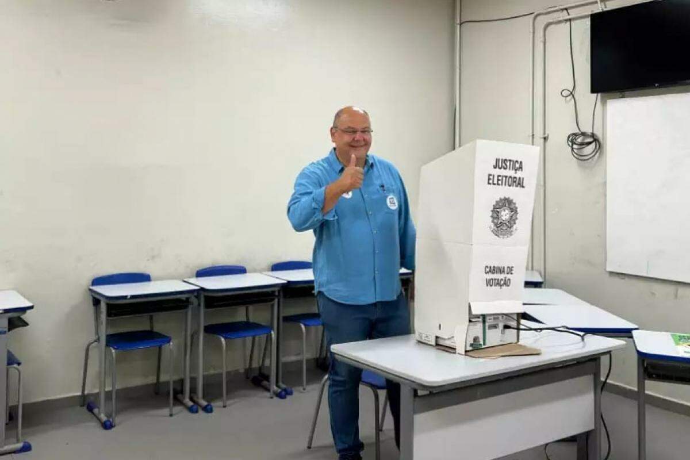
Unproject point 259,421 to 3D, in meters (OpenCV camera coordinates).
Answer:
(-0.51, 1.14, 3.70)

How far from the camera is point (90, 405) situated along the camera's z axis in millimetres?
3844

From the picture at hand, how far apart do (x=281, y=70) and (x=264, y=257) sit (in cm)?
140

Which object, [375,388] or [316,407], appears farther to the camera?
[316,407]

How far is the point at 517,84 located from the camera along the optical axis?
4902 millimetres

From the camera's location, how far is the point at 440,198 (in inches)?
88.2

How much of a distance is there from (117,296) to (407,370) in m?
2.15

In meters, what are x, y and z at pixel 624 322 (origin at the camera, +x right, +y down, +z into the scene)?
(1.33, 0.44, 2.96)

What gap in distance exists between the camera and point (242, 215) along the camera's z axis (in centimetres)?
451

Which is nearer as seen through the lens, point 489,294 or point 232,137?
point 489,294

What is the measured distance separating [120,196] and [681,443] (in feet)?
11.9

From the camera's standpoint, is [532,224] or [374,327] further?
[532,224]

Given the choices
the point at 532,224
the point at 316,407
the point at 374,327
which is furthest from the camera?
the point at 532,224

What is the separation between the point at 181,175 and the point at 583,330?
276 cm

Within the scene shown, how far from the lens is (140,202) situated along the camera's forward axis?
4094mm

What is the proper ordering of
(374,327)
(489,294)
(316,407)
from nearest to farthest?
(489,294) < (374,327) < (316,407)

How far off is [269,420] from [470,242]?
2.17 metres

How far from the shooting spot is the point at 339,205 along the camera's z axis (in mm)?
2676

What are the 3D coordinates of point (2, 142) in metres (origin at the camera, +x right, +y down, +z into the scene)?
(-2.01, -0.51, 3.64)

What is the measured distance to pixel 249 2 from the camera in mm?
4453

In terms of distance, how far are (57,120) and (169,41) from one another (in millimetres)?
905

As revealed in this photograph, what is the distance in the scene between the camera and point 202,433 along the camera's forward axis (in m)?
3.51

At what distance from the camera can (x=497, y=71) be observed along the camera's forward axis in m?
5.10
